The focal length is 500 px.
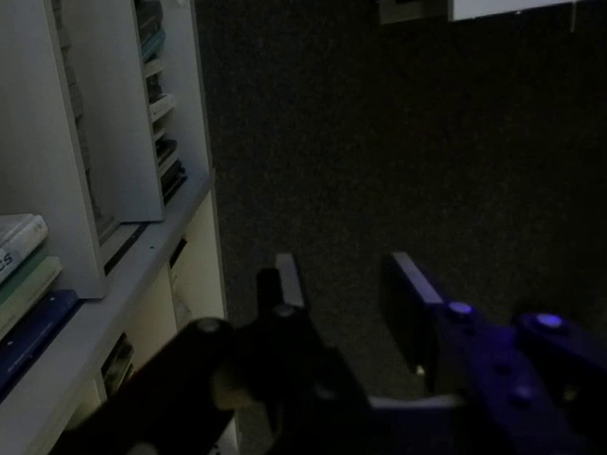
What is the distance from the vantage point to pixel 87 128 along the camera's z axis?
94.5 centimetres

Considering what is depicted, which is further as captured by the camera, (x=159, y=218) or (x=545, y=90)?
(x=545, y=90)

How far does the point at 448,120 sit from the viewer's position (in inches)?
55.62

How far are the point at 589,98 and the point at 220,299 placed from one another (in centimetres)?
115.0

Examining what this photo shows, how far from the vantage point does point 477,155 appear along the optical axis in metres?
1.448

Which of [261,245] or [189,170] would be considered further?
[261,245]

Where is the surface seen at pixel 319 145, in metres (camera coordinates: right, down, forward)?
(0.043, -0.232, 1.434)

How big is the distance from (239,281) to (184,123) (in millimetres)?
535

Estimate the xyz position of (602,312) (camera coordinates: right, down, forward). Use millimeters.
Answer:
(898, 259, 1626)

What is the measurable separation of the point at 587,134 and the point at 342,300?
0.813 metres

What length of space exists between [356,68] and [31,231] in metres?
0.983

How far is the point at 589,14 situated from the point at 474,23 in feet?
0.890

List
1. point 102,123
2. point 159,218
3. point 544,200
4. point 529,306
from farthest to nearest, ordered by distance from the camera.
point 529,306
point 544,200
point 159,218
point 102,123

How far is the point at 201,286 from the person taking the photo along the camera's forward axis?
1.507 meters

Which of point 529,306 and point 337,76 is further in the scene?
point 529,306

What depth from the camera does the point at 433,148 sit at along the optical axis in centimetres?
143.9

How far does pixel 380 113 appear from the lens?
4.605 ft

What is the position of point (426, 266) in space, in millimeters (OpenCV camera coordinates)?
(369, 118, 1567)

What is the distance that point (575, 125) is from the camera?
56.02 inches

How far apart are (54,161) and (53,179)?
26mm

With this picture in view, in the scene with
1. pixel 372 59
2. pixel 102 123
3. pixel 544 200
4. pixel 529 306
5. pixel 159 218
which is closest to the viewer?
pixel 102 123

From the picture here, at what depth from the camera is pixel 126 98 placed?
3.045ft

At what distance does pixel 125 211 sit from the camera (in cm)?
100.8
